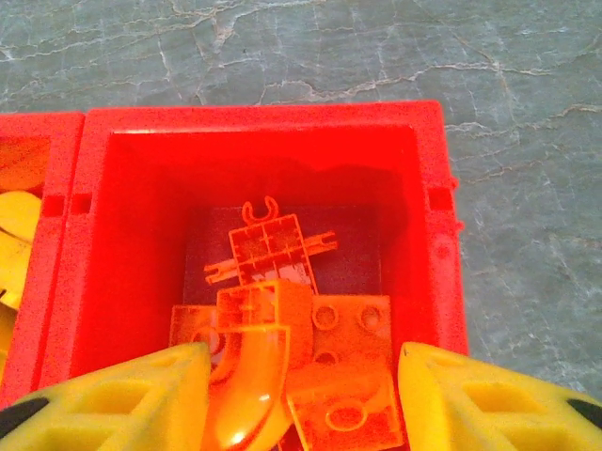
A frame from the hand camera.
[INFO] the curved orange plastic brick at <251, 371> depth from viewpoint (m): 0.125
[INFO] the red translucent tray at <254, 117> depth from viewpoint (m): 0.122
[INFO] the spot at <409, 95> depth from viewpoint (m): 0.211
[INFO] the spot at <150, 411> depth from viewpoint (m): 0.060
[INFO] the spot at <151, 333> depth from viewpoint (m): 0.149
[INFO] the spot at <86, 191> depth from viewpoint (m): 0.115
